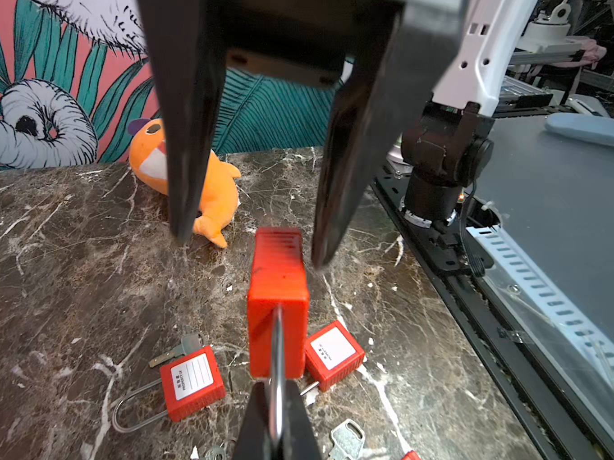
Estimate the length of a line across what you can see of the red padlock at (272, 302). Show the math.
True size ≈ 2.0 cm
Edge pixels: (247, 302), (309, 304)
Size in pixels = sqrt((309 - 247)^2 + (304 - 302)^2) = 62 px
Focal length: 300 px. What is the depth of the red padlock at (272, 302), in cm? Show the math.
Depth = focal length * true size / size in pixels = 300 * 2.0 / 62 = 9.7 cm
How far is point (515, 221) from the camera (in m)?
0.416
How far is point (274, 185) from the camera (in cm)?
50.5
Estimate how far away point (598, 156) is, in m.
0.539
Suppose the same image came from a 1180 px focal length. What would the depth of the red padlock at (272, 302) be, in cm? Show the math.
Depth = focal length * true size / size in pixels = 1180 * 2.0 / 62 = 38.1 cm
